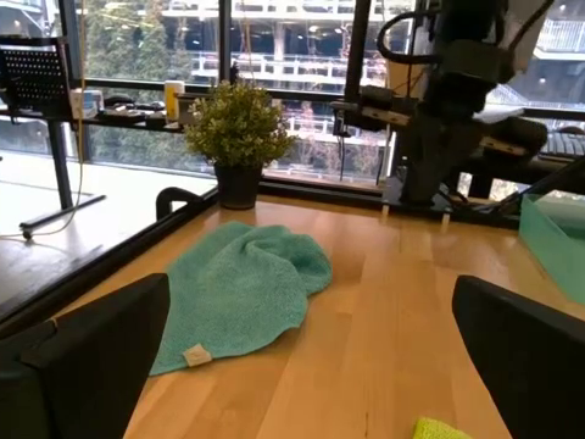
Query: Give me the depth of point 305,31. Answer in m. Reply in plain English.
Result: The camera is 3.08 m from point 305,31.
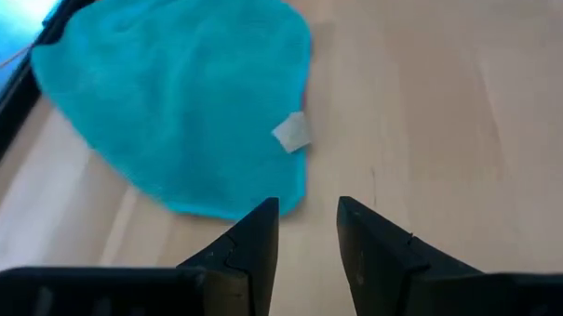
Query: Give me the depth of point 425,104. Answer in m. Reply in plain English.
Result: The camera is 0.18 m from point 425,104.
